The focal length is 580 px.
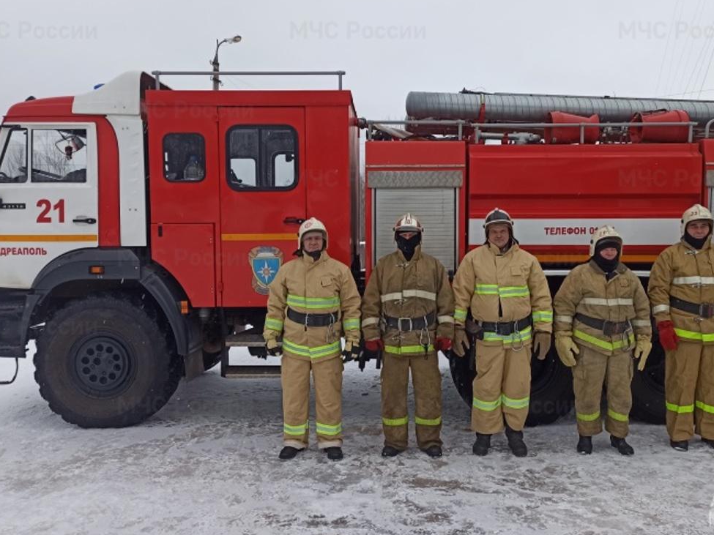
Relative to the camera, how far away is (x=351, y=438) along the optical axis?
5026 millimetres

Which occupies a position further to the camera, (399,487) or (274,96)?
(274,96)

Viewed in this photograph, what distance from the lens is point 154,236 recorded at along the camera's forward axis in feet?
17.0

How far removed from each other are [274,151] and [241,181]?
40 centimetres

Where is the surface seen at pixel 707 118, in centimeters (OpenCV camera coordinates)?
(352, -150, 565)

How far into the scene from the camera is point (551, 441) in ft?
15.9

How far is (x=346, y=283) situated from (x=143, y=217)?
196cm

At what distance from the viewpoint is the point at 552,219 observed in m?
5.01

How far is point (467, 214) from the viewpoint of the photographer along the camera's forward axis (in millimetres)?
5104

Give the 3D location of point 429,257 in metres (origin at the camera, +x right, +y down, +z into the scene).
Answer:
(0.59, -0.08, 4.65)

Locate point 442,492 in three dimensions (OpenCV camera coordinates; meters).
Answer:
(0.59, 1.54, 3.90)

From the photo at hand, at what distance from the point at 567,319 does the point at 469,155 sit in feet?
5.45

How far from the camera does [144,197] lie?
5.19m

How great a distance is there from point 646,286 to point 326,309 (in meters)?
2.87

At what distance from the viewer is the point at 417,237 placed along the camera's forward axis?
181 inches

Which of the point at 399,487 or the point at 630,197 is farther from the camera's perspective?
the point at 630,197

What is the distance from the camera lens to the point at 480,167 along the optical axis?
16.5 feet

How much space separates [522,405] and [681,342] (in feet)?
4.72

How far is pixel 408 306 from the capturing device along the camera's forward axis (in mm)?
4538

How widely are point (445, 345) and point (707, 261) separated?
2.26 m
